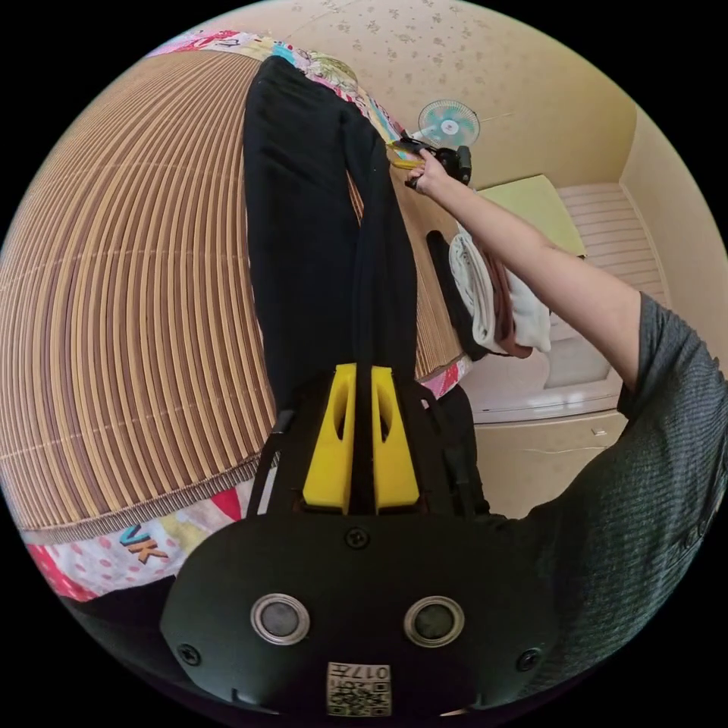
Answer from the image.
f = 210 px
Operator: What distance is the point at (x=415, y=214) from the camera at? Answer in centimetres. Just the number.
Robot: 50.5
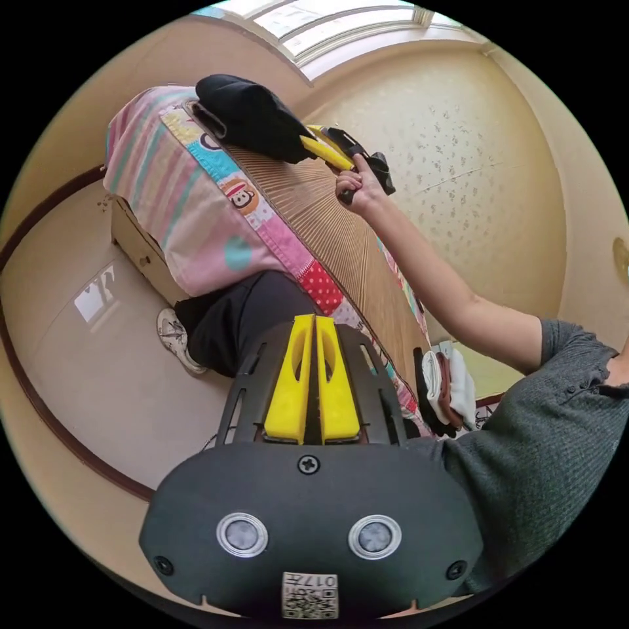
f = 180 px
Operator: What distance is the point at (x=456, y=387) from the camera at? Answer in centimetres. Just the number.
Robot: 79.7
